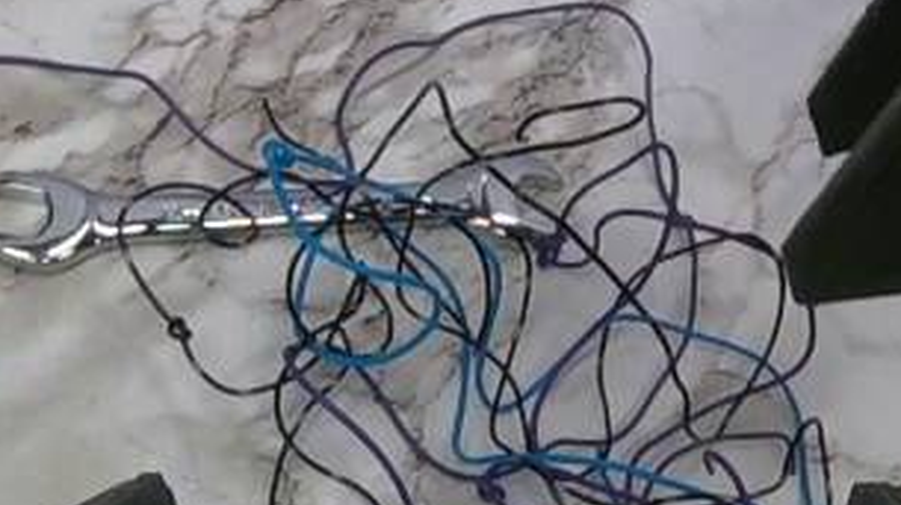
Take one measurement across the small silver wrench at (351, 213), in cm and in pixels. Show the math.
Actual size ≈ 12.5 cm
Endpoints: (45, 222), (526, 208)
Apparent size = √((526 - 45)² + (222 - 208)²) = 481 px
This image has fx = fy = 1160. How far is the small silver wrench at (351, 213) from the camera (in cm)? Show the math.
Depth = focal length · actual size / apparent size = 1160 · 12.5 / 481 = 30.1 cm
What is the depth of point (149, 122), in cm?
29.6
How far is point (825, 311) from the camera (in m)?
0.357
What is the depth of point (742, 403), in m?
0.332
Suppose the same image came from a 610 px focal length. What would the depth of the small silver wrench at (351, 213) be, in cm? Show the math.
Depth = focal length · actual size / apparent size = 610 · 12.5 / 481 = 15.9 cm
